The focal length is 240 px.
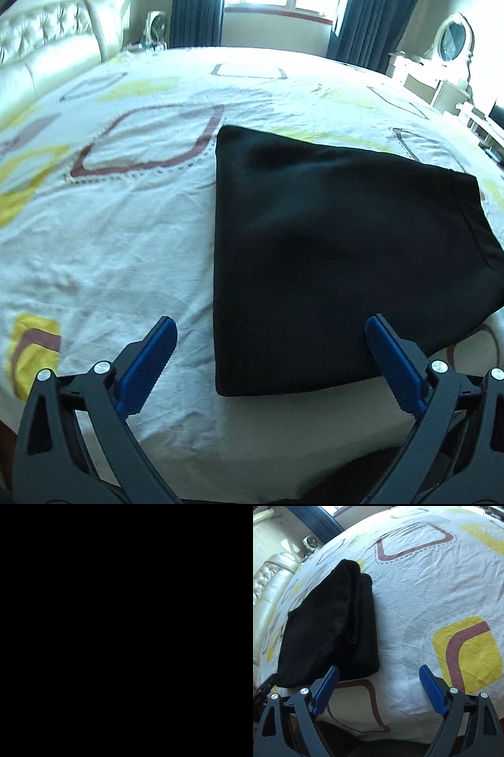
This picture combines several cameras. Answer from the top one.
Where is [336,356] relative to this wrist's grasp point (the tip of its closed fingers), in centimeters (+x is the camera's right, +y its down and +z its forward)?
(3.3, 2.2, -1.8)

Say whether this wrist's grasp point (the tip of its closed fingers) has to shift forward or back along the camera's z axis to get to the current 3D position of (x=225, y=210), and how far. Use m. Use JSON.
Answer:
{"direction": "forward", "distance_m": 0.040}

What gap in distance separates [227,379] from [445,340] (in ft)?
0.46

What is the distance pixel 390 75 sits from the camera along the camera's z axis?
201.3cm

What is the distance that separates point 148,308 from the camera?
0.527ft

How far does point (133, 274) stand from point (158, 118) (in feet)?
1.01

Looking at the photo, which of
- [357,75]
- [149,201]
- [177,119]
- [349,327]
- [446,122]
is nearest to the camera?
[349,327]

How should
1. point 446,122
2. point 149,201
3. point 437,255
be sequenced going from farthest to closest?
point 446,122 → point 149,201 → point 437,255

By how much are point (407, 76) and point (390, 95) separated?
2050 mm

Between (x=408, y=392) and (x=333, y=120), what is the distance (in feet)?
1.52

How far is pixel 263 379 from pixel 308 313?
0.04 metres

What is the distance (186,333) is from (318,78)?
0.86 metres

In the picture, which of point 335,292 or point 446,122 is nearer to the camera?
point 335,292

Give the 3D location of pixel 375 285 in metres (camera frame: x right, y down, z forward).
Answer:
(0.077, 0.022, 0.135)

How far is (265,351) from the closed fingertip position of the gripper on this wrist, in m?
0.02

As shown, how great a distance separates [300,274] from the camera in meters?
0.14

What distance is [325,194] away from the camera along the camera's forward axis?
18.2 cm

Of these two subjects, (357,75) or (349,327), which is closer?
(349,327)

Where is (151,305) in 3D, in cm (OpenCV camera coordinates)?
(-7.4, 3.9, 16.2)

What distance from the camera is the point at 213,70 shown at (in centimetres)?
58.6

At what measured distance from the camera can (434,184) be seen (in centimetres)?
20.0

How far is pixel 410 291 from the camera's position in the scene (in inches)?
5.23

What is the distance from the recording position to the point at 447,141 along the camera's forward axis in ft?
1.63

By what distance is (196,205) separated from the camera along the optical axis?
223 millimetres

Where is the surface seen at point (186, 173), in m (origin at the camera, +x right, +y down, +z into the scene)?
(-0.075, -0.088, 0.253)

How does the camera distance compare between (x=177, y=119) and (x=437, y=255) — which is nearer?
(x=437, y=255)

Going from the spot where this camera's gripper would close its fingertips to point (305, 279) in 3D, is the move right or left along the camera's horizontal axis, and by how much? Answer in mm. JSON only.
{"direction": "right", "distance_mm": 21}
